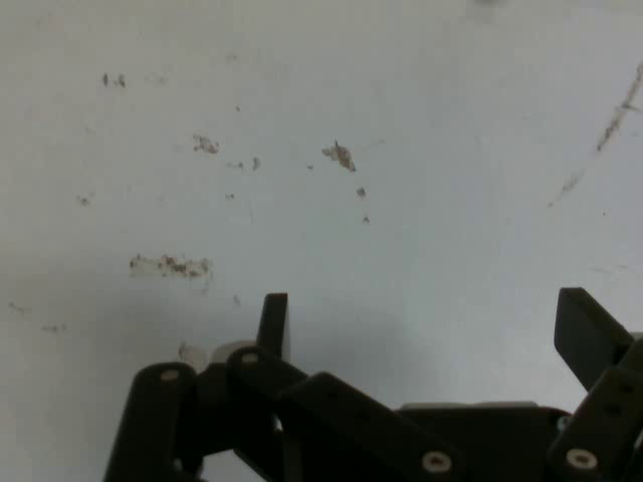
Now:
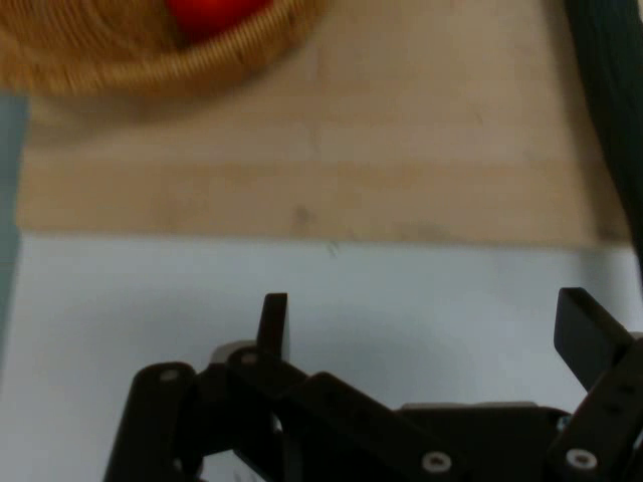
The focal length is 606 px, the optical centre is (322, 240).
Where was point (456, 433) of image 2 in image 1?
on the gripper
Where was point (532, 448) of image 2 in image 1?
on the gripper
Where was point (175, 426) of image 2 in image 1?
on the gripper
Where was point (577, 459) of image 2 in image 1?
on the gripper
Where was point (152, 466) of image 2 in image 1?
on the gripper
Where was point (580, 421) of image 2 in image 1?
on the gripper
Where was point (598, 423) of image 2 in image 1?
on the gripper
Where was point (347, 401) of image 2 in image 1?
on the gripper
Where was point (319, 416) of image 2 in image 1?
on the gripper
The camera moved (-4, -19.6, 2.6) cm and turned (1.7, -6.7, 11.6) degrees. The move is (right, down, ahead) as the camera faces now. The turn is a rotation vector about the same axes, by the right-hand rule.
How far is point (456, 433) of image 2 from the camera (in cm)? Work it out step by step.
Same point in image 1: it moves with the camera, so can't triangulate
Depth by eye ≈ 11.2 cm
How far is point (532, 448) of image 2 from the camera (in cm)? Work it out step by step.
Same point in image 1: it moves with the camera, so can't triangulate
Depth by eye ≈ 10.8 cm
